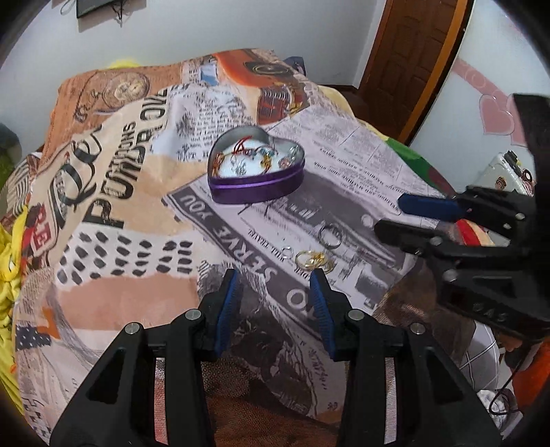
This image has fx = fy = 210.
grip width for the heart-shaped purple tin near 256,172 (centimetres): 9.9
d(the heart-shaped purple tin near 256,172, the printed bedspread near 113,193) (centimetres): 14.2
